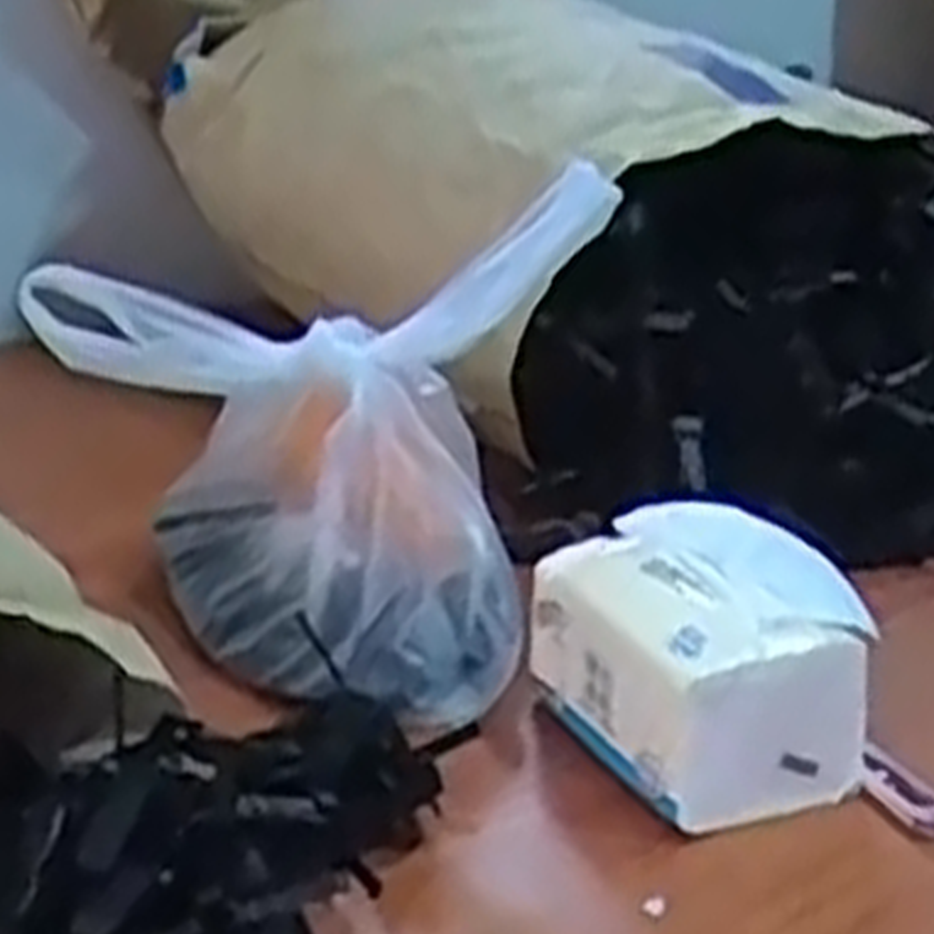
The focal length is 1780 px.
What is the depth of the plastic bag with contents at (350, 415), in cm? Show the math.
Edges: (20, 283), (551, 279)
Actual size ≈ 25.3 cm
Size in the image = √((551 - 20)² + (283 - 279)²) = 531 px
Distance from the camera = focal length · actual size / size in the image = 1780 · 25.3 / 531 = 84.8 cm
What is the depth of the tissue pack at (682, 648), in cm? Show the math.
Edges: (529, 637), (877, 637)
Actual size ≈ 14.8 cm
Size in the image = 877 - 529 = 348 px
Distance from the camera = focal length · actual size / size in the image = 1780 · 14.8 / 348 = 75.7 cm
